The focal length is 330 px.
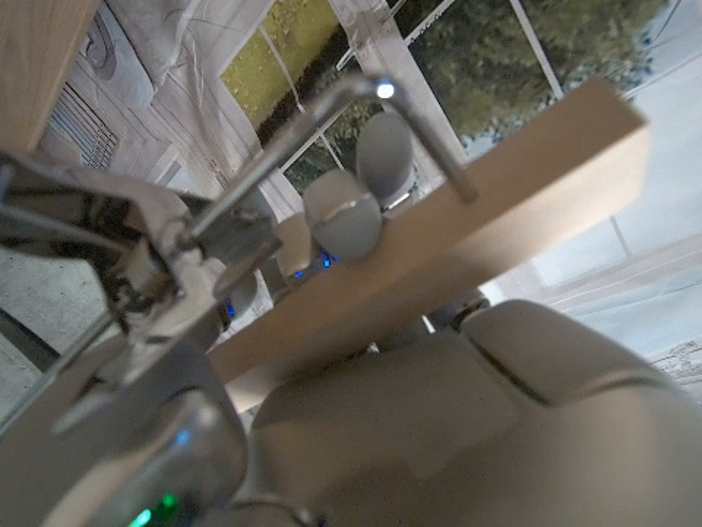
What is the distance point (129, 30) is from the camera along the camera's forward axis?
40.0cm

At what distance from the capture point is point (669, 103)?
0.872 feet

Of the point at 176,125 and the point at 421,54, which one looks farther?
the point at 176,125

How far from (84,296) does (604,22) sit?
978 millimetres

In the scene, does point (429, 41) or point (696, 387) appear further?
point (696, 387)

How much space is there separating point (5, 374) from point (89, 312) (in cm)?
18.7

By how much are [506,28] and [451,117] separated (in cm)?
6.5

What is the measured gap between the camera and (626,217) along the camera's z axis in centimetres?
33.2

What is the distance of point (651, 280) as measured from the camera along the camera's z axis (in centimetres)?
36.3

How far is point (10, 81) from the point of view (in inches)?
14.55

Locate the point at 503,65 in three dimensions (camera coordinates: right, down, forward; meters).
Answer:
(0.117, -0.142, 0.273)

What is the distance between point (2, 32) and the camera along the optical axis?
315 mm

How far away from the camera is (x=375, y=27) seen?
0.978ft

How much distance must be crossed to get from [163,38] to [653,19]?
473 mm

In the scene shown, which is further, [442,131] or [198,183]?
[198,183]

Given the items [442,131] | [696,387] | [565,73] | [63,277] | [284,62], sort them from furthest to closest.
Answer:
[63,277] → [696,387] → [284,62] → [442,131] → [565,73]

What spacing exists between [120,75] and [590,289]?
2.112ft

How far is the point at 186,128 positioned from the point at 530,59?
0.422m

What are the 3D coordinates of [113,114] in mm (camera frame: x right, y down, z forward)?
(-366, -209, 469)

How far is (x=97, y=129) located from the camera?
0.489 meters

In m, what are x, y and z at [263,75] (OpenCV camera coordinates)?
(-0.101, -0.197, 0.368)

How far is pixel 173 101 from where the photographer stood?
0.441 meters

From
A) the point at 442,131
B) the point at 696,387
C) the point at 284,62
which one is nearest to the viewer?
the point at 442,131
